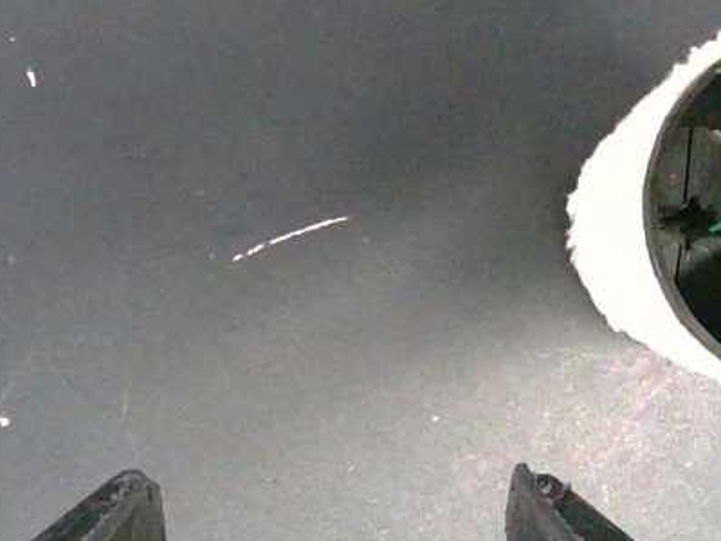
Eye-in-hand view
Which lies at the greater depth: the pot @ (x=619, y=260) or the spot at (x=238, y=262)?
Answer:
The spot at (x=238, y=262)
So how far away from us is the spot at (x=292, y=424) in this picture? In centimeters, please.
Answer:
Approximately 24.1 cm
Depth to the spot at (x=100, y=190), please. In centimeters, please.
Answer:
Approximately 23.4 cm
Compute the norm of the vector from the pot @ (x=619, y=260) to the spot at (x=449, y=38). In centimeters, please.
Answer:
Approximately 9.8 cm
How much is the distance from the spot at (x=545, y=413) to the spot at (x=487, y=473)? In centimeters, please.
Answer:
Approximately 2.9 cm
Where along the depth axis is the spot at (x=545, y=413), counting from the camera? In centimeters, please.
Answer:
Approximately 25.0 cm
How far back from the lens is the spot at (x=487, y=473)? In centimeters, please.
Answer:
Approximately 24.8 cm
